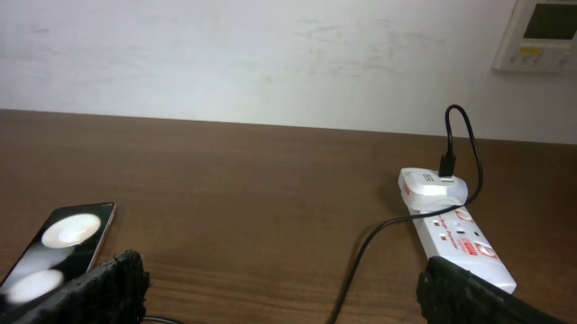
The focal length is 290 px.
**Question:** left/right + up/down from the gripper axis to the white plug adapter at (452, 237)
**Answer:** 18 centimetres right, 13 centimetres down.

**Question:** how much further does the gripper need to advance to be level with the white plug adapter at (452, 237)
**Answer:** ~18 centimetres.

